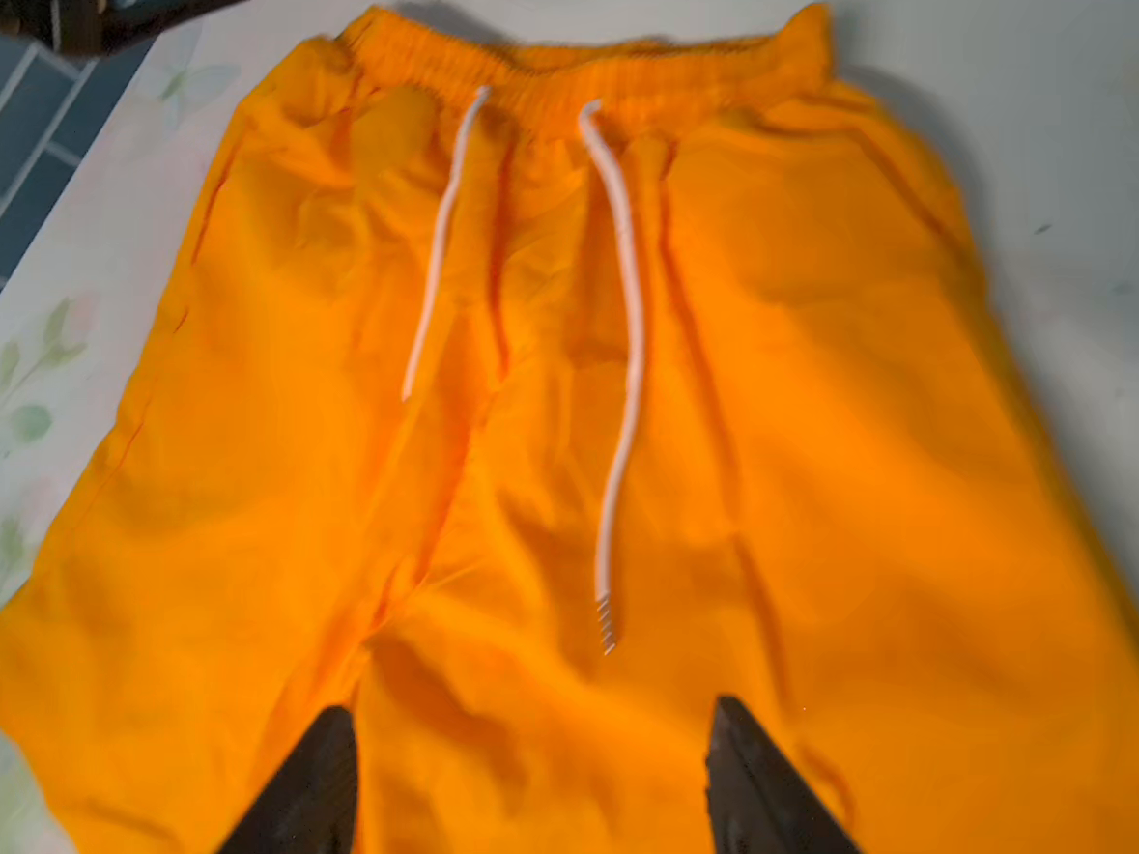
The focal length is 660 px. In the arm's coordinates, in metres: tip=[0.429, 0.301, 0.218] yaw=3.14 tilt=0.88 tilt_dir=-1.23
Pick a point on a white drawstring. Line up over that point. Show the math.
White drawstring: pixel (442, 223)
Going straight down, the gripper lands at: (692, 649)
Error right in the picture: about -0.105 m
Error up in the picture: about 0.190 m
Picture right, in the arm's axes = (cos(yaw), sin(yaw)) = (cos(3.14), sin(3.14)) = (-1.000, 0.002)
Picture up, in the arm's axes = (-sin(yaw), cos(yaw)) = (-0.002, -1.000)
Move = error right * picture right + error up * picture up = -0.105 * (-1.000, 0.002) + 0.190 * (-0.002, -1.000) = (0.105, -0.190) m
Target = tip + move = (0.429, 0.301) + (0.105, -0.190) = (0.534, 0.111) m
Length of the move = sqrt(0.105^2 + (-0.190)^2) = 0.217 m
Lined up before moving (within 0.02 m)? 0.217 >= 0.02, so no
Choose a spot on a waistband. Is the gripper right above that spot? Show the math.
Waistband: pixel (655, 82)
Going straight down, the gripper lands at: (692, 649)
Error right in the picture: about 0.007 m (measured parallel to the ground, though from here the point appears left of the landing spot)
Error up in the picture: about 0.251 m
Picture right, in the arm's axes = (cos(yaw), sin(yaw)) = (cos(3.14), sin(3.14)) = (-1.000, 0.002)
Picture up, in the arm's axes = (-sin(yaw), cos(yaw)) = (-0.002, -1.000)
Move = error right * picture right + error up * picture up = 0.007 * (-1.000, 0.002) + 0.251 * (-0.002, -1.000) = (-0.008, -0.251) m
Target = tip + move = (0.429, 0.301) + (-0.008, -0.251) = (0.421, 0.050) m
Length of the move = sqrt((-0.008)^2 + (-0.251)^2) = 0.251 m
Lined up (within 0.02 m)? 0.251 >= 0.02, so no
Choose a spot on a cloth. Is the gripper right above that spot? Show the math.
Cloth: pixel (307, 545)
Going straight down, the gripper lands at: (692, 649)
Error right in the picture: about -0.197 m
Error up in the picture: about 0.044 m
Picture right, in the arm's axes = (cos(yaw), sin(yaw)) = (cos(3.14), sin(3.14)) = (-1.000, 0.002)
Picture up, in the arm's axes = (-sin(yaw), cos(yaw)) = (-0.002, -1.000)
Move = error right * picture right + error up * picture up = -0.197 * (-1.000, 0.002) + 0.044 * (-0.002, -1.000) = (0.197, -0.044) m
Target = tip + move = (0.429, 0.301) + (0.197, -0.044) = (0.626, 0.257) m
Length of the move = sqrt(0.197^2 + (-0.044)^2) = 0.202 m
Lined up (within 0.02 m)? 0.202 >= 0.02, so no
